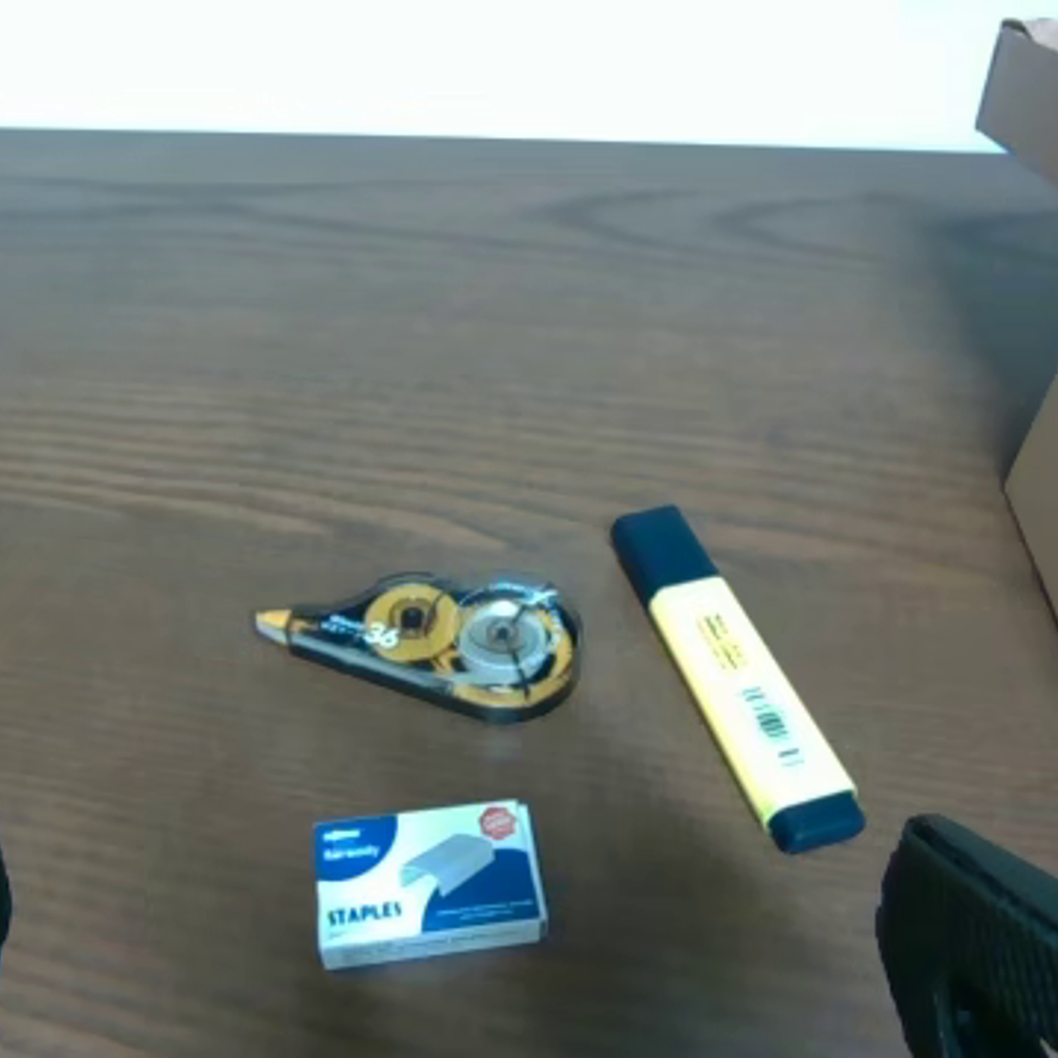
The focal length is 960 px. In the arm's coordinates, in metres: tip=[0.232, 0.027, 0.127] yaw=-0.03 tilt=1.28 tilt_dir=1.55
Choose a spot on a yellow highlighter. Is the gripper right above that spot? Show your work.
Yellow highlighter: at (785, 764)
Where the gripper would land: below the picture
Gap right in the picture ≈ 0.085 m
Gap up in the picture ≈ 0.091 m
Picture right, in the arm's axes = (cos(yaw), sin(yaw)) = (cos(-0.03), sin(-0.03)) = (1.000, -0.030)
Picture up, in the arm's axes = (-sin(yaw), cos(yaw)) = (0.030, 1.000)
Move = gap right * picture right + gap up * picture up = 0.085 * (1.000, -0.030) + 0.091 * (0.030, 1.000) = (0.088, 0.088) m
Target = tip + move = (0.232, 0.027) + (0.088, 0.088) = (0.320, 0.115) m
Distance to move = sqrt(0.088^2 + 0.088^2) = 0.124 m
Lined up (within 0.02 m)? 0.124 >= 0.02, so no
